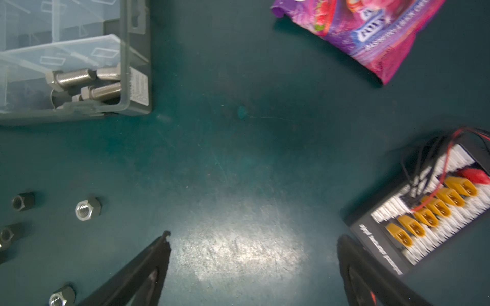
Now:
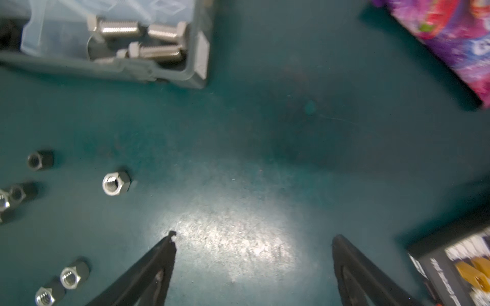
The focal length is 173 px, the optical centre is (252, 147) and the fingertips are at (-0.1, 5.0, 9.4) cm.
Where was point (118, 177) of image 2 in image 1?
[88, 203]
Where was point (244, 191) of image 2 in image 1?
[197, 196]
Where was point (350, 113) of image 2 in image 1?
[276, 110]
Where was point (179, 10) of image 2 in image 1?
[116, 54]
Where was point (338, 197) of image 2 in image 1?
[278, 186]
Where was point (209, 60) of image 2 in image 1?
[150, 88]
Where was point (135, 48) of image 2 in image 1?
[86, 91]
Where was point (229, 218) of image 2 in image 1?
[188, 222]
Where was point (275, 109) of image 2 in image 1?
[213, 118]
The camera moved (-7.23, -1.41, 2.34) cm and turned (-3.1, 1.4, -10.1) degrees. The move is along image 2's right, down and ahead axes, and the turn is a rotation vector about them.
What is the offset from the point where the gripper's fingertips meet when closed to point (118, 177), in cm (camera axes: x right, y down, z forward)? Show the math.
Same point in image 1: (88, 203)
Lens distortion: small
Corrected for the turn = (88, 203) rotated by (3.1, -1.4, 10.1) degrees = (75, 164)
Shift in x = 75 − 118 = -43 px
Pixels from centre = 75 − 252 = -177 px
Depth = (focal length × move right − pixels from centre × move ahead) ÷ shift = (173 × (-7.23) − (-177) × 2.34) ÷ (-43) = (-1250.79 − (-414.18)) ÷ (-43) = -836.61 ÷ (-43) = 19.5 cm
Right of the camera ≈ -15.2 cm
Down from the camera ≈ 3.1 cm
From the fingertips = (right, down, depth) − fingertips = (-15.2, 3.1, 19.5) − (-0.1, 5.0, 9.4) = (-15.1, -1.9, 10.1) cm
Would the fingertips close on that exact spot? no
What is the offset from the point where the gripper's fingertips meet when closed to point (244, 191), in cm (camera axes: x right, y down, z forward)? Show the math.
Same point in image 1: (197, 196)
Lens distortion: small
Corrected for the turn = (197, 196) rotated by (3.1, -1.4, 10.1) degrees = (186, 176)
Shift in x = 186 − 244 = -58 px
Pixels from centre = 186 − 252 = -66 px
Depth = (focal length × move right − pixels from centre × move ahead) ÷ shift = (173 × (-7.23) − (-66) × 2.34) ÷ (-58) = (-1250.79 − (-154.44)) ÷ (-58) = -1096.35 ÷ (-58) = 18.9 cm
Right of the camera ≈ -0.9 cm
Down from the camera ≈ 4.5 cm
From the fingertips = (right, down, depth) − fingertips = (-0.9, 4.5, 18.9) − (-0.1, 5.0, 9.4) = (-0.8, -0.5, 9.5) cm
Would the fingertips close on that exact spot? no
